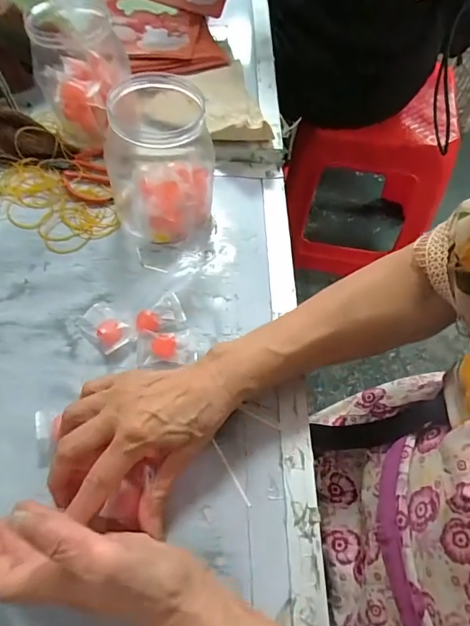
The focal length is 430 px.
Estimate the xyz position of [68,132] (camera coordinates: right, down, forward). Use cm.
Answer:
(-19.4, -20.9, 50.0)

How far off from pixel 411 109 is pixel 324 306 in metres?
0.687

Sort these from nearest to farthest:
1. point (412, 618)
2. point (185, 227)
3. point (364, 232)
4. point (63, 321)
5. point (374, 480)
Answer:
point (412, 618) < point (374, 480) < point (63, 321) < point (185, 227) < point (364, 232)

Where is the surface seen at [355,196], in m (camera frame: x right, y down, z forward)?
(0.367, -0.358, 1.313)

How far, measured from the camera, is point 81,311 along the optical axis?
40.7cm

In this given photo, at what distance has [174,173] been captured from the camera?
0.426 m

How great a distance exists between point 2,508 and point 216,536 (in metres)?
0.164

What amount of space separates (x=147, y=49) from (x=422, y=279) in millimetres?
517

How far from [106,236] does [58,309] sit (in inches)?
3.63

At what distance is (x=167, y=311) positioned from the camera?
0.396 m

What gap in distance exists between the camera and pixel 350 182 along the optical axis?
1.272 m

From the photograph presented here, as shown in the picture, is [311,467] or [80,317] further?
[80,317]

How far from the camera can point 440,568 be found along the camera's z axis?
275mm

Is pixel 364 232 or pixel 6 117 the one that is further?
pixel 364 232

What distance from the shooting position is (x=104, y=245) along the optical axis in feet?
1.453

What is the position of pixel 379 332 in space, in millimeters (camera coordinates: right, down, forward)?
(114, 15, 339)

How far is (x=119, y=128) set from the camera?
1.162ft

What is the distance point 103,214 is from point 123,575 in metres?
0.344

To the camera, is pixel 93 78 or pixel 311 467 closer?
pixel 311 467

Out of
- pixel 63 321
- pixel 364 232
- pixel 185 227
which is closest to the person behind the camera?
pixel 63 321

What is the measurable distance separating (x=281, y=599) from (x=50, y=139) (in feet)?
1.650

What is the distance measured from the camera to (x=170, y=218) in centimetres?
42.4

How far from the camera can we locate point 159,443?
0.990 ft
